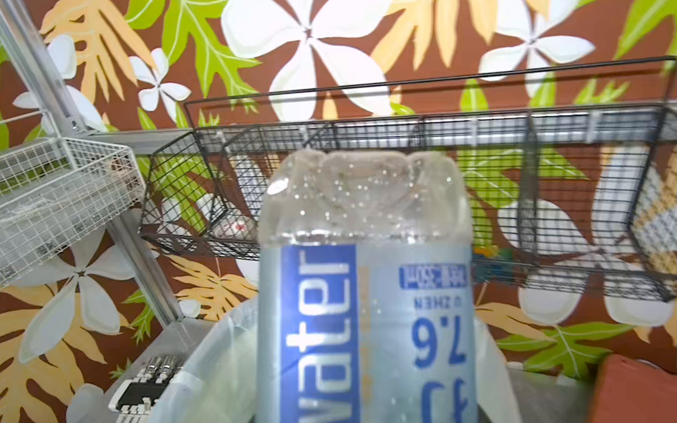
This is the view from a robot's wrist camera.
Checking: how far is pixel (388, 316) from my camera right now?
The camera is 7 centimeters from pixel (388, 316).
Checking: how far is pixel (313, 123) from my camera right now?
The camera is 44 centimeters from pixel (313, 123).
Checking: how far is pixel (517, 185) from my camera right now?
The camera is 41 centimeters from pixel (517, 185).
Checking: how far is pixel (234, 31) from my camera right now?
The camera is 45 centimeters from pixel (234, 31).
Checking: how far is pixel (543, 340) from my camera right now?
The camera is 50 centimeters from pixel (543, 340).
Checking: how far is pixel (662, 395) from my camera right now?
The camera is 40 centimeters from pixel (662, 395).
